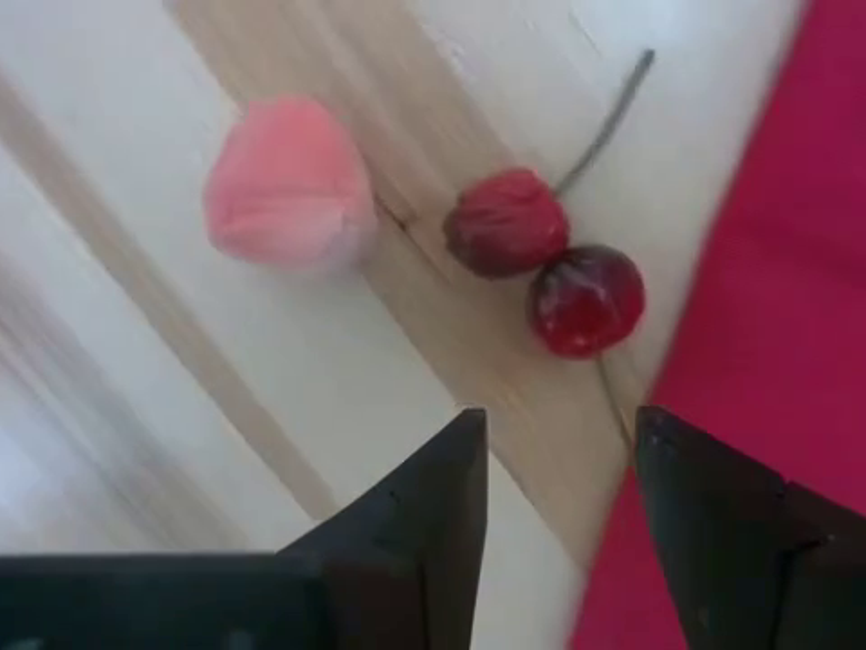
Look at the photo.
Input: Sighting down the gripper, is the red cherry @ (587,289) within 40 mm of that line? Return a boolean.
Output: true
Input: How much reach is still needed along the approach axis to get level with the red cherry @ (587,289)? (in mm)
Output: 6
